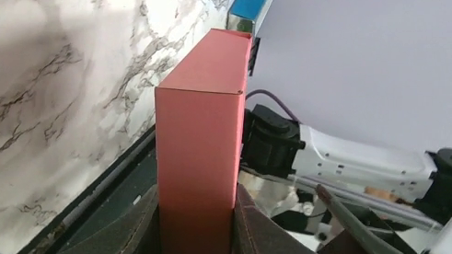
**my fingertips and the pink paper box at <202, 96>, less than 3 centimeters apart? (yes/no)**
No.

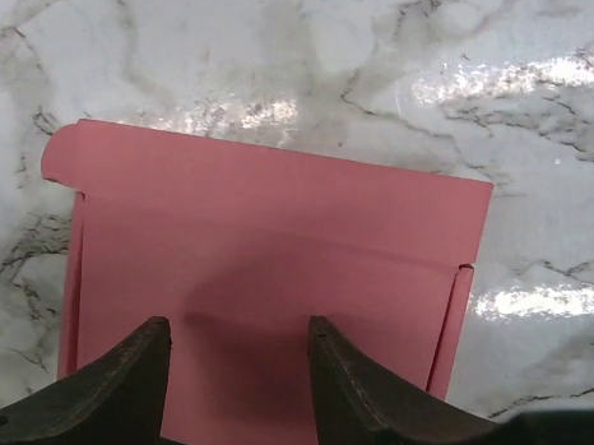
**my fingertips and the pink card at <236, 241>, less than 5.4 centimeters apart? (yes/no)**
Yes.

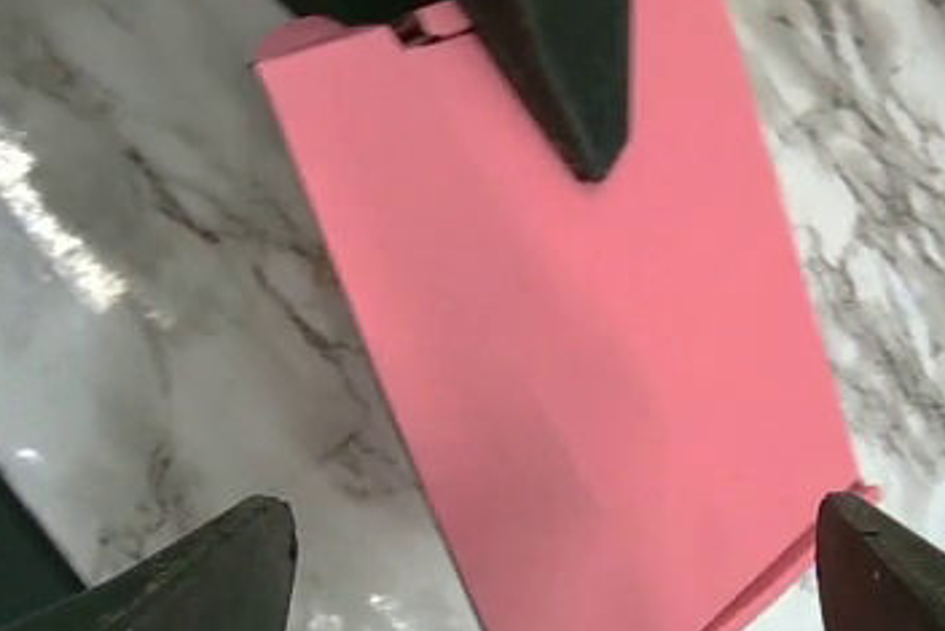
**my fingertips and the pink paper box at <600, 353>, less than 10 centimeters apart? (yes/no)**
Yes.

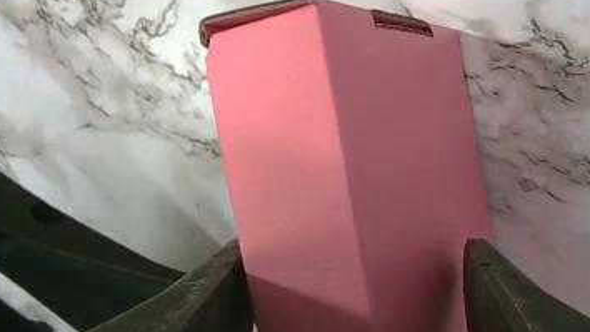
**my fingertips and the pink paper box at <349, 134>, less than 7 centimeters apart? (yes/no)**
Yes.

